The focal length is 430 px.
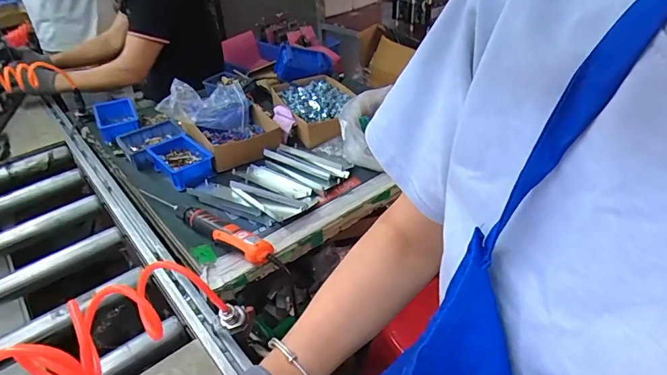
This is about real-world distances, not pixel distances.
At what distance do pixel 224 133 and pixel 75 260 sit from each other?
430 millimetres

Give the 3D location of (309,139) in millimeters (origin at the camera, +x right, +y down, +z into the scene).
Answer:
(-58, -115, 1039)

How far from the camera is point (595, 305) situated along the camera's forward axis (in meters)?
0.175

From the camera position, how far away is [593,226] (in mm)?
174

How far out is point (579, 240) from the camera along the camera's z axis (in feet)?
0.592

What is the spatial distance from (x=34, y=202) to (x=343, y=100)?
79.9 cm

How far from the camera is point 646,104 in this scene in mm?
155

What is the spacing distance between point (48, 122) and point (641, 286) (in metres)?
1.520

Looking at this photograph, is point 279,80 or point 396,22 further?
point 396,22

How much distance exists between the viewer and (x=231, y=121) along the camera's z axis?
1.067 meters

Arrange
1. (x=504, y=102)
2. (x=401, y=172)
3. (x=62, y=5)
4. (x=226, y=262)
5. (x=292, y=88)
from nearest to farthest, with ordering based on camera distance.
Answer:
1. (x=504, y=102)
2. (x=401, y=172)
3. (x=226, y=262)
4. (x=292, y=88)
5. (x=62, y=5)

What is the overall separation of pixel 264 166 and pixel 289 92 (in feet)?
0.958

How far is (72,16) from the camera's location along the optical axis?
1.858 m

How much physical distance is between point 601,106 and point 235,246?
2.158 ft

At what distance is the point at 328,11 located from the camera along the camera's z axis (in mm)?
2615

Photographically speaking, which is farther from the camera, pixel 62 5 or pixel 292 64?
pixel 62 5

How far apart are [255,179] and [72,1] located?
1.461 m

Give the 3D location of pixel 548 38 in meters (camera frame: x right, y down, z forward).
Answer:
(0.096, -0.067, 0.192)

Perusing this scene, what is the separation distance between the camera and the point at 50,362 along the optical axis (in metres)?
0.378

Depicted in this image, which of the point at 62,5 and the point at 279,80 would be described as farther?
the point at 62,5

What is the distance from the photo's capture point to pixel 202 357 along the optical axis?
2.072 ft

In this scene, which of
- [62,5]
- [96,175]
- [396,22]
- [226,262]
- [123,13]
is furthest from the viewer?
[396,22]

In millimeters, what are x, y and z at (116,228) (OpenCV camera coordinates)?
(-455, 86, 899)
